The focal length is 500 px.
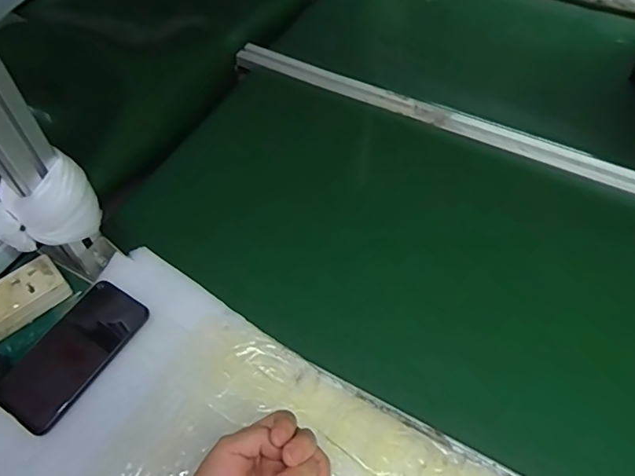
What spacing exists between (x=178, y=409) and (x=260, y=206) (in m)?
0.323

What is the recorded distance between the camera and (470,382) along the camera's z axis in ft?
2.546

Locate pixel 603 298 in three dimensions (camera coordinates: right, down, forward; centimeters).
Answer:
(40.4, 8.5, 73.3)

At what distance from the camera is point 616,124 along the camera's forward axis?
2.873 feet

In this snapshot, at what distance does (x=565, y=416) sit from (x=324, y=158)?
0.495 m

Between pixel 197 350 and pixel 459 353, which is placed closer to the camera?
pixel 197 350

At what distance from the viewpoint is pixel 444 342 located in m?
0.786

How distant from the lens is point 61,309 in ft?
1.841

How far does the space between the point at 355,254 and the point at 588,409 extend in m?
0.382

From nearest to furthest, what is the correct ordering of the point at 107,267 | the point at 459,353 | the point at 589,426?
the point at 107,267, the point at 589,426, the point at 459,353

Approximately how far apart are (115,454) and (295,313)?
36.1cm

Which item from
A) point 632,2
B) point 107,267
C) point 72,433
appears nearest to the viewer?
point 72,433

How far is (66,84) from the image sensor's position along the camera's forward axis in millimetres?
793

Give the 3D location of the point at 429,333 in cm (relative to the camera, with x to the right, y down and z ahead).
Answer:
(17.4, 14.9, 79.3)

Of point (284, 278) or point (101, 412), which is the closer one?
point (101, 412)

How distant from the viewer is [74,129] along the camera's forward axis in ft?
2.498

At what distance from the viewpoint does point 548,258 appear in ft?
2.473

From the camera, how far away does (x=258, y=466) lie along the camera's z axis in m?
0.402

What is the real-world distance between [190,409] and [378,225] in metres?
0.402

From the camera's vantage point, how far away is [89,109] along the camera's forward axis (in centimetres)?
79.3

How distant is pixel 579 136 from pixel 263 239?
0.597 m

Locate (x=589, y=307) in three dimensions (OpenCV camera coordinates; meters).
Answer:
(0.387, 0.100, 0.741)

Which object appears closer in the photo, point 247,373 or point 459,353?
point 247,373
